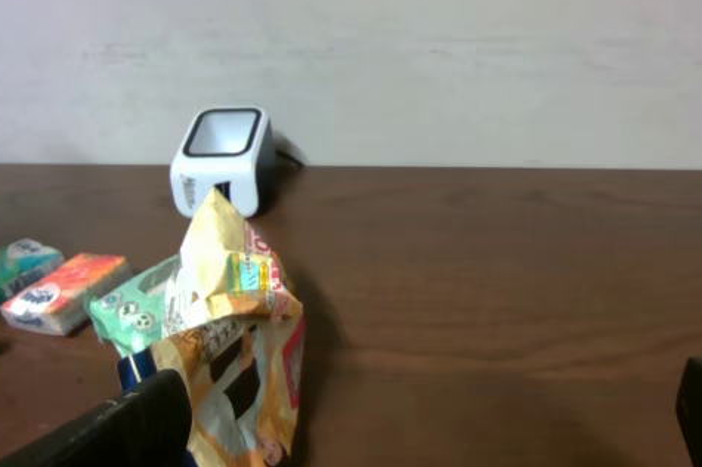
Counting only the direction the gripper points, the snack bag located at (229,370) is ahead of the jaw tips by 10 cm.
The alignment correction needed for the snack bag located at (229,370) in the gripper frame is 9 cm to the left and 8 cm down.
